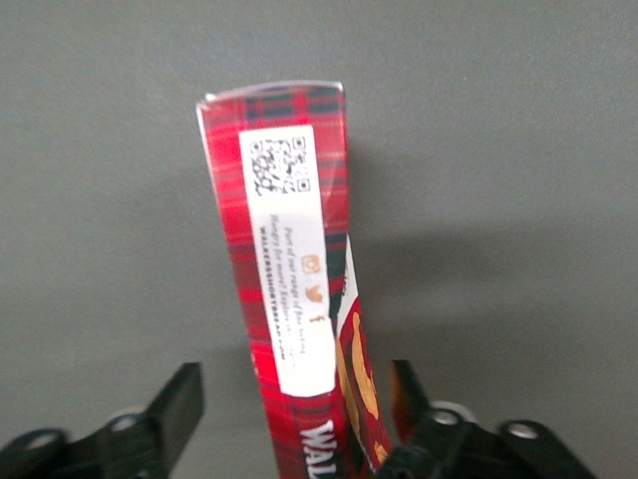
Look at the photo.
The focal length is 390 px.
How far off is the red cookie box near <288, 259> from whoever took this picture in cm? 10.4 cm, roughly.
Could you check if the spot at pixel <141, 426> is closer to the camera than 20 cm? Write 1 for yes and 0 for no. 1
Quick sanity check: the spot at pixel <492, 163> more than 30 cm out from the camera? Write 1 for yes and 0 for no. 0
Given 20 cm, is the spot at pixel <244, 224> nearer the camera than that? Write 1 for yes and 0 for no. 1
Distance from the red cookie box near <288, 259> to the spot at pixel <87, 218> in cm? That's roughly 15.8 cm.
From the camera, how far is the spot at pixel <454, 189> in cm? Roughly 20.6 cm.
I want to know how far the spot at pixel <380, 284> is from the camera. [cm] It's 21.3 cm away.
